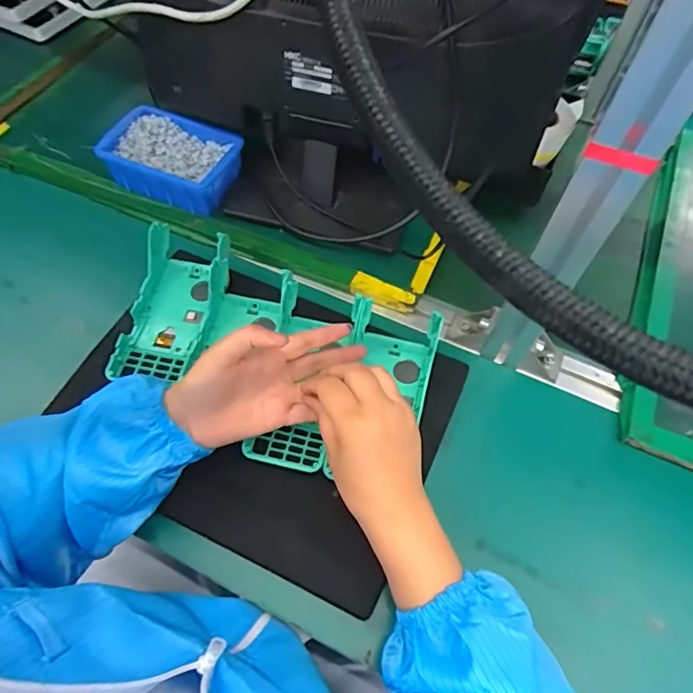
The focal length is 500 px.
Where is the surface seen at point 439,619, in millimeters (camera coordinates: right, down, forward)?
(62, 184, 334)

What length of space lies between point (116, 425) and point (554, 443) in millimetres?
388

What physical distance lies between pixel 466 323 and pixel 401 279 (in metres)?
0.095

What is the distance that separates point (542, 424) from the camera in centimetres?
48.4

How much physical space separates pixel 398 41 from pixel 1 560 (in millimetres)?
543

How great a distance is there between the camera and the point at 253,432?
41.6cm

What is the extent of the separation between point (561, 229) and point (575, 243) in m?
0.015

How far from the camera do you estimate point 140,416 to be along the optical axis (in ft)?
1.264

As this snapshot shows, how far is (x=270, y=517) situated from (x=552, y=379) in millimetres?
304

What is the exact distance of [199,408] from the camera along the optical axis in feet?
1.302

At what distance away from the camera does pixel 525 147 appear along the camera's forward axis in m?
0.516

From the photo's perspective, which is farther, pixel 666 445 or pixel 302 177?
pixel 302 177

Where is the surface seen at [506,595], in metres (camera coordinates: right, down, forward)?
(0.113, 0.175, 0.349)

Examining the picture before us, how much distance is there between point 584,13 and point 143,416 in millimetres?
486

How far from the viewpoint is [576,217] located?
1.119 feet

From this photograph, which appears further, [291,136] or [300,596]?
[291,136]

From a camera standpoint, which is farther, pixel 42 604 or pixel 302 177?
pixel 302 177

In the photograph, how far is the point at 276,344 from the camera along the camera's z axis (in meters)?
0.383

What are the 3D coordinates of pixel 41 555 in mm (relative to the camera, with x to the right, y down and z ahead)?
(-244, 167, 397)

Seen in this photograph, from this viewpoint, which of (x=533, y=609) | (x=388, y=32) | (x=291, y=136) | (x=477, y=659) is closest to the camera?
(x=477, y=659)

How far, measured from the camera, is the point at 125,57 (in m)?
0.732

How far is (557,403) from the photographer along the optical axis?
0.492 meters

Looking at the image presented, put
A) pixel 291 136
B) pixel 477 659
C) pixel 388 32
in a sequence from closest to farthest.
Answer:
pixel 477 659 → pixel 388 32 → pixel 291 136
